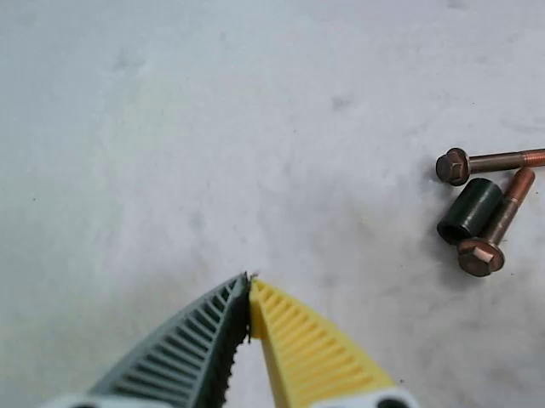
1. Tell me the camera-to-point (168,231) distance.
around 7.7in
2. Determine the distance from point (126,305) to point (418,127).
around 7.1in
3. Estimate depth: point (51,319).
around 7.0in
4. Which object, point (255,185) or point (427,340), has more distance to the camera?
point (255,185)
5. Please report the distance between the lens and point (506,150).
around 8.4in
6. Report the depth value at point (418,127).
around 8.6in
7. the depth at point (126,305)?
around 7.0in
